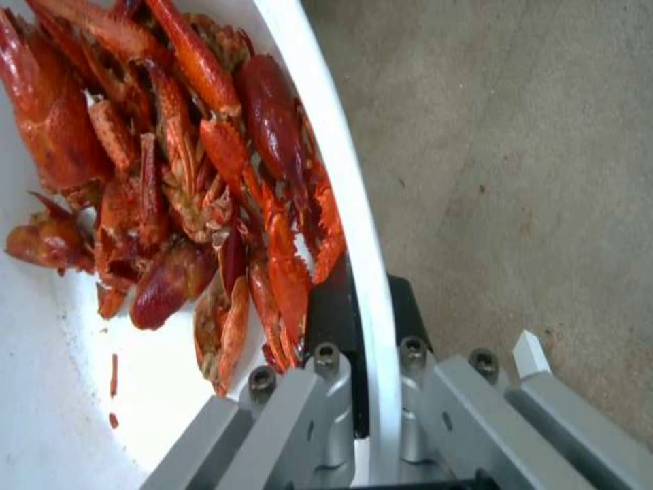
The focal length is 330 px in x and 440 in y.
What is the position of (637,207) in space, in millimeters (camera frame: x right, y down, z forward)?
(605, -52, 643)

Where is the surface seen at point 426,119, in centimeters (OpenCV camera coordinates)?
(20.6, -19.2, 68.4)

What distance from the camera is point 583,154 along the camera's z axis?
0.643 metres

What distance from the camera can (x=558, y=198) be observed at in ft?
2.163

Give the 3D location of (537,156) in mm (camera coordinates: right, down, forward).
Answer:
(418, -129, 656)

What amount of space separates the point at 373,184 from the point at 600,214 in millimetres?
451

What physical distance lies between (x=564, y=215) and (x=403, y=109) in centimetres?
35.9

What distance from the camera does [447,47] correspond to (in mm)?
655

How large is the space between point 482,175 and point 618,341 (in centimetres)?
38.3

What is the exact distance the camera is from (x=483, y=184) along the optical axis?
2.227 ft

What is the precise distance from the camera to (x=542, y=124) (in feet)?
2.122

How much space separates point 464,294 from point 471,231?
0.336 feet

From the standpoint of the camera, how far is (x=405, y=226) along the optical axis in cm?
71.8

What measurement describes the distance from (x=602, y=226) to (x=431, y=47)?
43.2 centimetres

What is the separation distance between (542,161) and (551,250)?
138 mm

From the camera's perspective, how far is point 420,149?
2.277 ft

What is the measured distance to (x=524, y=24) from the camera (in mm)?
625

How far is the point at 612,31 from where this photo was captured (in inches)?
23.95
